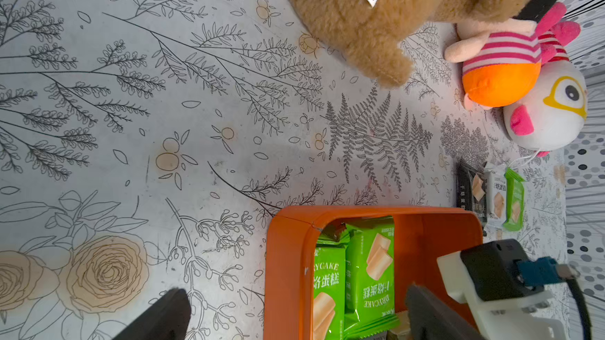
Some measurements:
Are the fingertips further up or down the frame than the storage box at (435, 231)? In the frame, the fingertips appear further down.
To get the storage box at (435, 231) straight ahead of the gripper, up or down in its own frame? It's down in the gripper's frame.
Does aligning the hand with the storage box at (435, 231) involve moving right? Yes.
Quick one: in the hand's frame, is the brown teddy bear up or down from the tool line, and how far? A correction of 10.5 centimeters up.
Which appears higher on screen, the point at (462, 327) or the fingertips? The fingertips are higher in the picture.
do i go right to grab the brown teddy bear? Yes.
